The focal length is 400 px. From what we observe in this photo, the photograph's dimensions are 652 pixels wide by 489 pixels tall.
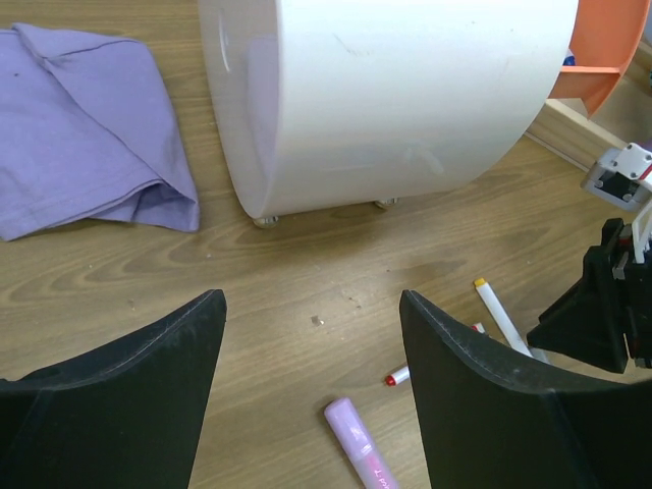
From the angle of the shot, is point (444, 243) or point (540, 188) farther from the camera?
point (540, 188)

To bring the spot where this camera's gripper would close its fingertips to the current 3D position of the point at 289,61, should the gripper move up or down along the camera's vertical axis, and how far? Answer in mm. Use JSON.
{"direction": "up", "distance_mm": 98}

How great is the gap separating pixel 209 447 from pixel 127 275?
148 millimetres

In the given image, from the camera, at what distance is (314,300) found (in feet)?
1.172

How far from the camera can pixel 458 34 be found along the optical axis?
0.622 feet

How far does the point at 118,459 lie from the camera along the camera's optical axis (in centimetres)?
7.5

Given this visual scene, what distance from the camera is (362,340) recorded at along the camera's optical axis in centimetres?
35.8

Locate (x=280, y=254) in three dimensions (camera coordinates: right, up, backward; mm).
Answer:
(-43, -4, -363)

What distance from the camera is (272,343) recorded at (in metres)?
0.334

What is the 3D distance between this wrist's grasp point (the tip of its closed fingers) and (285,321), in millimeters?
201

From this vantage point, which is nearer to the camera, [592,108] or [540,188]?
[592,108]

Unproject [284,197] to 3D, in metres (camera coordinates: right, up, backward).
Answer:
(-0.027, 0.032, -0.248)

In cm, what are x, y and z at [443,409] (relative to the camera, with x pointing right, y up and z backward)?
(2.8, -3.9, -9.8)

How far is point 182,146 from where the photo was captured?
0.355m

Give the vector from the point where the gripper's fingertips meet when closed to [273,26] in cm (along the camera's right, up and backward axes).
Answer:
(-1.7, 11.2, -1.8)

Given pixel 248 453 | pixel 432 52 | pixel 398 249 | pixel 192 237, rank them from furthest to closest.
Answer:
pixel 398 249
pixel 192 237
pixel 248 453
pixel 432 52

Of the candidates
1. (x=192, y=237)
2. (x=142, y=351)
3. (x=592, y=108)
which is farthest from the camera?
(x=192, y=237)

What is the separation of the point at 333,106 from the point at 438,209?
27.1cm

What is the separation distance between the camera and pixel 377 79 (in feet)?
0.614

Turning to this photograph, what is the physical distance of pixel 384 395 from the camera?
347mm

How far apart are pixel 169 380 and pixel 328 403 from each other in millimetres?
254

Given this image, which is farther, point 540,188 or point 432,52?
point 540,188

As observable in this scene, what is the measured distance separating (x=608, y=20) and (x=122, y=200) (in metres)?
0.361

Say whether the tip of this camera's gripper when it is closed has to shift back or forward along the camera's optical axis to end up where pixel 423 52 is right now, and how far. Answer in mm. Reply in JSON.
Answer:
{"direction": "forward", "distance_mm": 38}

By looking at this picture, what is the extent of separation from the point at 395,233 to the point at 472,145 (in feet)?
0.542

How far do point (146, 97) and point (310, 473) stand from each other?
0.336 meters

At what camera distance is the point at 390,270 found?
0.390 m
